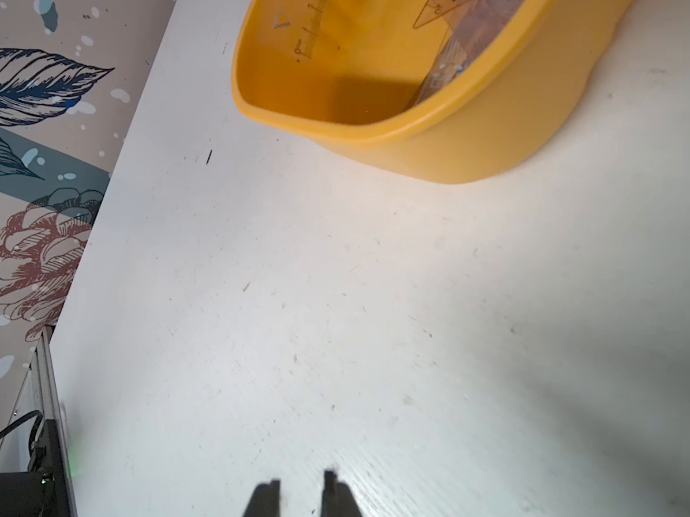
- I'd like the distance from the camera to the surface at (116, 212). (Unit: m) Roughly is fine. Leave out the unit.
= 0.48
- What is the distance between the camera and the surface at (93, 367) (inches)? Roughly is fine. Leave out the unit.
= 16
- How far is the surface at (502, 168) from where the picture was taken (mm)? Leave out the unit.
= 153
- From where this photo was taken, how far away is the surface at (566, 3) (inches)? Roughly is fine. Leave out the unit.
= 4
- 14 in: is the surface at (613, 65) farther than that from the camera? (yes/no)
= No
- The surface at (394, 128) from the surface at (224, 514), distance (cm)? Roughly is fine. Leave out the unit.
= 21
